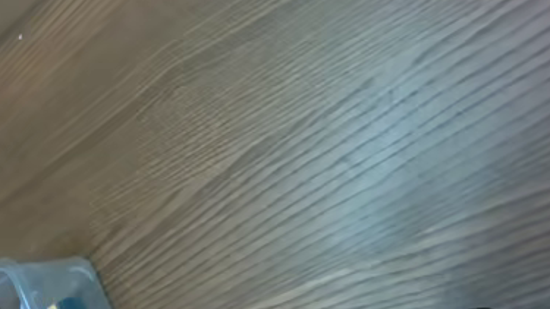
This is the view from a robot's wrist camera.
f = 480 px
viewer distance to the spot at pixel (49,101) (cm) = 47.9
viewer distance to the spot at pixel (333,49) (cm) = 38.2
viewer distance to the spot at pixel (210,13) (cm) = 41.8
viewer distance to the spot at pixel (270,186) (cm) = 39.6
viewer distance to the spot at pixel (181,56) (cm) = 42.7
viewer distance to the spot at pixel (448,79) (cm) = 35.5
